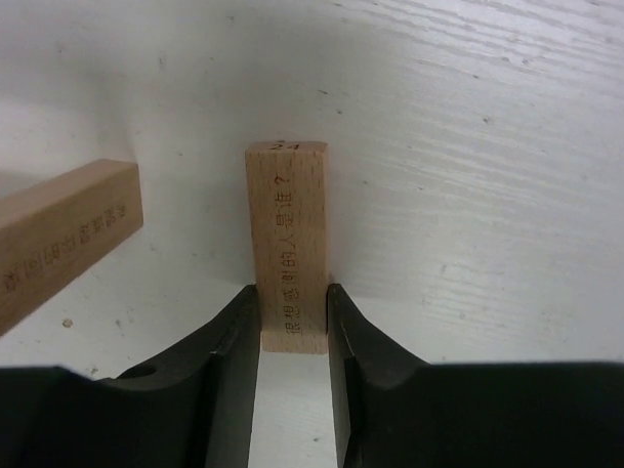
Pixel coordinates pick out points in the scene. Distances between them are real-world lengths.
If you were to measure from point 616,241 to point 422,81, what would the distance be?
85 mm

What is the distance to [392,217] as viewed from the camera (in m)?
0.14

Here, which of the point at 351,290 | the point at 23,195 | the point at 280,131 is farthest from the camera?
the point at 351,290

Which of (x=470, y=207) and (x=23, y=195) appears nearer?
(x=23, y=195)

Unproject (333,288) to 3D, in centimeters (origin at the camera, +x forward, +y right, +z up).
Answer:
(13.5, 0.7, -1.8)

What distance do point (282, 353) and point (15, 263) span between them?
10.4 centimetres

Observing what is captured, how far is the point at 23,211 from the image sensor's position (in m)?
0.10

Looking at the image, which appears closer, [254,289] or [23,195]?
[23,195]

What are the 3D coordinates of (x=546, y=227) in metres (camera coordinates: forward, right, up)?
(0.135, 0.078, 0.002)

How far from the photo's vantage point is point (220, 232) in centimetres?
14.8

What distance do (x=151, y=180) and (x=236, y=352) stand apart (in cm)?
7.9

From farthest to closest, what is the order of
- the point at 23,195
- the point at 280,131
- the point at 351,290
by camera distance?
the point at 351,290
the point at 280,131
the point at 23,195

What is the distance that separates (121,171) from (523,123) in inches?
5.03

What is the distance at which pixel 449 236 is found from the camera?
0.14 m

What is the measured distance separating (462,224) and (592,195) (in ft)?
0.13

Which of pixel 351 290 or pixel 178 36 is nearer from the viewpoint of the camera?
pixel 178 36

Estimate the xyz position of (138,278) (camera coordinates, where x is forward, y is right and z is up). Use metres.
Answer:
(0.160, -0.069, -0.018)

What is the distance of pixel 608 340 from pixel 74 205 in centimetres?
18.6

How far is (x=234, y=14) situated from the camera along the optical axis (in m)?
0.12

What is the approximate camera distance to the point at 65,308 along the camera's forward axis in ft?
0.56

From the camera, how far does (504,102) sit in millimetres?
121

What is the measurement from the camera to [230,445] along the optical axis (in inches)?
3.24

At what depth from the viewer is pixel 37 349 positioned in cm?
18.2
